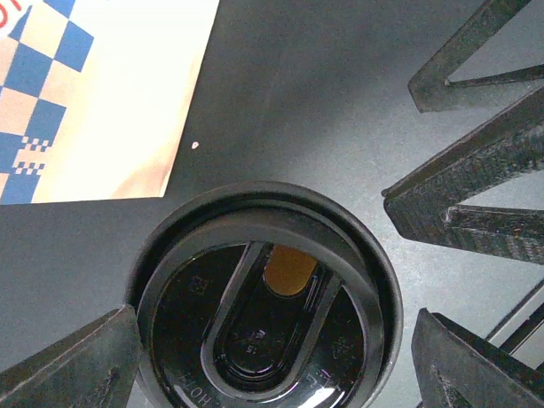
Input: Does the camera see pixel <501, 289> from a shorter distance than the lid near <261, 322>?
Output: no
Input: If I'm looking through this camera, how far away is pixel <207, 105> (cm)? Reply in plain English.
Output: Pixel <207, 105> is at a depth of 21.2 cm.
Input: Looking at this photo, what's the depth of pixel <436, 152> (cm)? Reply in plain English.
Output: The range from the camera to pixel <436, 152> is 21.7 cm.
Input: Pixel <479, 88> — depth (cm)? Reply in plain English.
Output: Along the camera's viewing axis, pixel <479, 88> is 14.2 cm out.
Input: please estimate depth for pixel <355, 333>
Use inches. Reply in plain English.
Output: The distance between the lens and pixel <355, 333> is 3.8 in.
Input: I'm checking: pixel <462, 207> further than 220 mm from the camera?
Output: no
